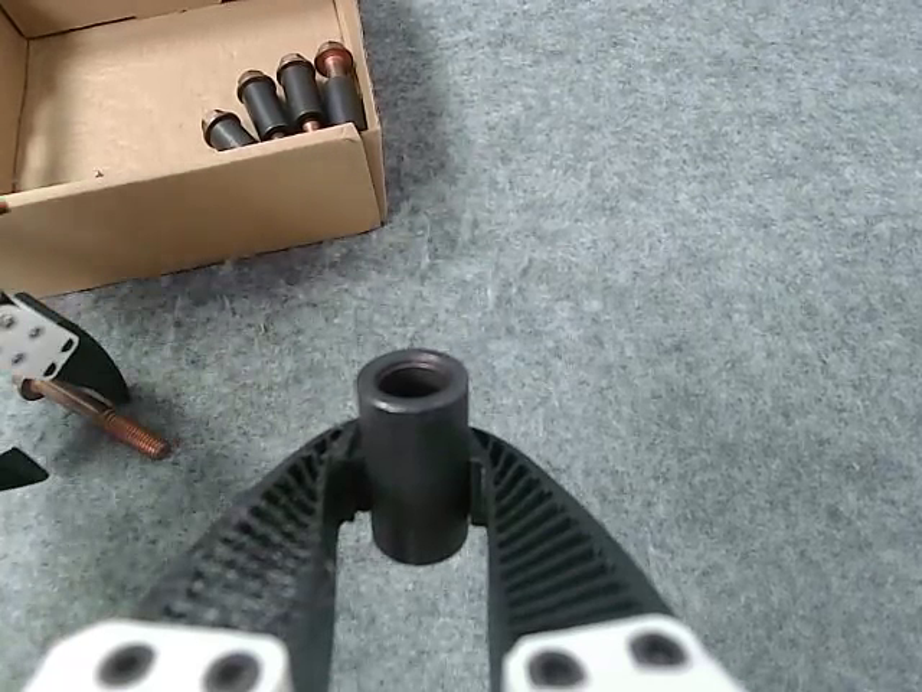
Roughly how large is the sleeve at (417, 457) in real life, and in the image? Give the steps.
True size: about 4.2 cm
Edges: (409, 349), (426, 564)
Size in the image = sqrt((426 - 409)^2 + (564 - 349)^2) = 216 px
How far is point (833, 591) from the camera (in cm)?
23.0
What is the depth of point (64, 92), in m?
0.36
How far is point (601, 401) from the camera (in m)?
0.26
